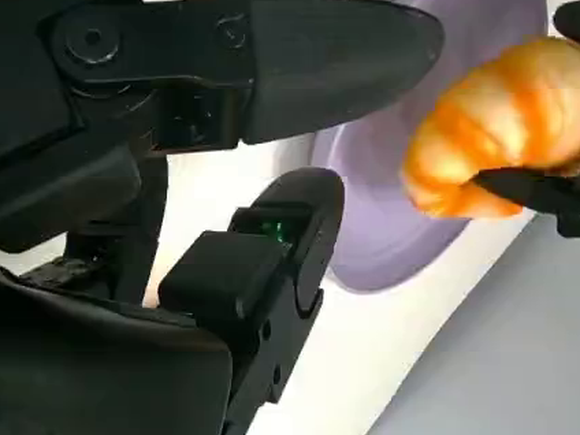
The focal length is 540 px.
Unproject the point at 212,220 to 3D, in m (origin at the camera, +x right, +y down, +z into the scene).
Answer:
(-0.037, 0.002, 0.255)

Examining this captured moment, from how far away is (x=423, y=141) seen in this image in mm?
270

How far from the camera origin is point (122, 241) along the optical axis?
120mm

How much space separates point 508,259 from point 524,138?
1.204 feet

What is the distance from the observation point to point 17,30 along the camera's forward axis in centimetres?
6.5

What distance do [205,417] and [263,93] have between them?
0.155 feet

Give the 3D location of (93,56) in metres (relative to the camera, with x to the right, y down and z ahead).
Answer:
(-0.025, -0.021, 0.067)

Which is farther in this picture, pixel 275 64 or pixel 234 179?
pixel 234 179

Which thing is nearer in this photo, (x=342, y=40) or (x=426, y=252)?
(x=342, y=40)

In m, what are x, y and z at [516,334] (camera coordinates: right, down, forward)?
(0.221, 0.115, 0.546)

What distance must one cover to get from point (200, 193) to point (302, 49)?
0.166m

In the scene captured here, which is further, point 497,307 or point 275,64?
point 497,307

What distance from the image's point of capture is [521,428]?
503mm

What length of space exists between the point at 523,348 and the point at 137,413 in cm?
54.4

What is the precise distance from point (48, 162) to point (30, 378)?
0.089 feet

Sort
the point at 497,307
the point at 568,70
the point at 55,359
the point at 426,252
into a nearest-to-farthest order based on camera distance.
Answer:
the point at 55,359, the point at 568,70, the point at 426,252, the point at 497,307

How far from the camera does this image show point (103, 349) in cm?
5.9

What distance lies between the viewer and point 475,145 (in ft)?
0.845

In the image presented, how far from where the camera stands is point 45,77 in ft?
0.212

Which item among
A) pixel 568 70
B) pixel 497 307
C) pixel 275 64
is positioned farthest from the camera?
pixel 497 307

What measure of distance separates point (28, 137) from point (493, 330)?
0.559 meters

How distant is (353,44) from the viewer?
0.288 feet

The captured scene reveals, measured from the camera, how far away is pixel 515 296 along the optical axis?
0.565m
